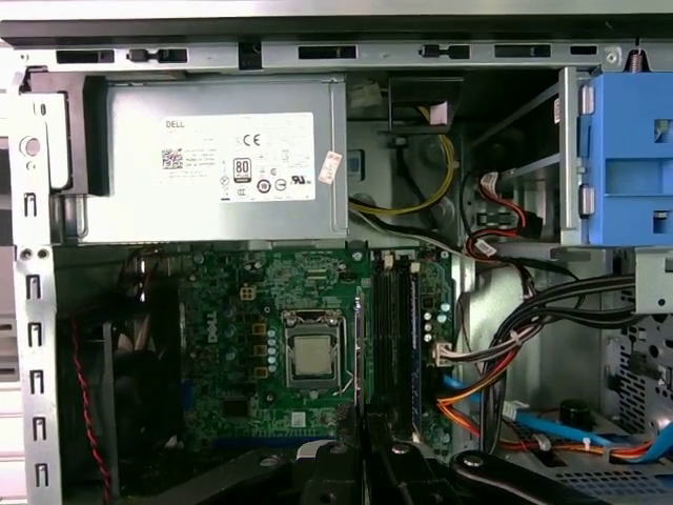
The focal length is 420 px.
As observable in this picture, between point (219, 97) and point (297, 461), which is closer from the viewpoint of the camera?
point (297, 461)

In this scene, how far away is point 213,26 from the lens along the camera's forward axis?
0.610 ft

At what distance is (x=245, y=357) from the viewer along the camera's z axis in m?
0.35

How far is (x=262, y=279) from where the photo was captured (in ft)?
1.13

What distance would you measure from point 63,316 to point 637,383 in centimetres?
41.6

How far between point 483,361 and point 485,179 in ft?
0.43

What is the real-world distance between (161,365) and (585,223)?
26.6 centimetres

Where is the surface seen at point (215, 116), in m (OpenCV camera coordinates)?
(-0.059, -0.068, 0.201)

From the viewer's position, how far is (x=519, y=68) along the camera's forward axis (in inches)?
7.73

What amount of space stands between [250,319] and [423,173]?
7.54 inches

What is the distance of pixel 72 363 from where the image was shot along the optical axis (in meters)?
0.20

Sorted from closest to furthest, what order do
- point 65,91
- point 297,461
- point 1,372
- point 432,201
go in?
point 297,461
point 65,91
point 432,201
point 1,372

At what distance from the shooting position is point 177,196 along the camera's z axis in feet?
0.67

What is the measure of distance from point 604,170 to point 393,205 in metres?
0.18

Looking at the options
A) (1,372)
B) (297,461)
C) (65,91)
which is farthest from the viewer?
(1,372)

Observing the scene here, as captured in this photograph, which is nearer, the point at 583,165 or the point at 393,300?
the point at 583,165

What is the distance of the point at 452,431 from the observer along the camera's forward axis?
35.3 centimetres

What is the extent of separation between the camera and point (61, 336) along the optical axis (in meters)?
0.20

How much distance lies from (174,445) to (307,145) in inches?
10.93

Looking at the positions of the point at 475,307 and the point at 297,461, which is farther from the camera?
the point at 475,307

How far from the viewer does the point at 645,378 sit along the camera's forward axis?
13.08 inches

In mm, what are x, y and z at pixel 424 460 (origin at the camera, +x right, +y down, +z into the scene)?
(22, 51, 104)

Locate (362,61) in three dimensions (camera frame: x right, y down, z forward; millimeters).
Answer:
(12, -91, 193)
